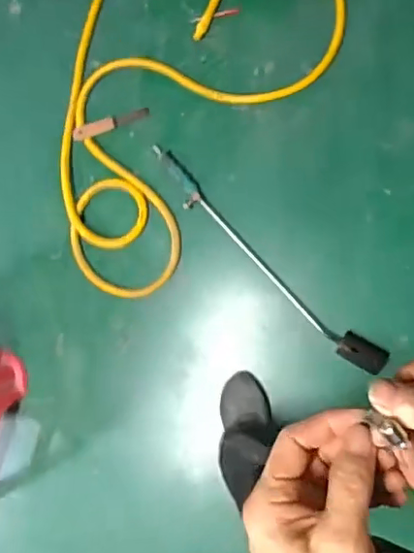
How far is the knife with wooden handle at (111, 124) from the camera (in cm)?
132.0
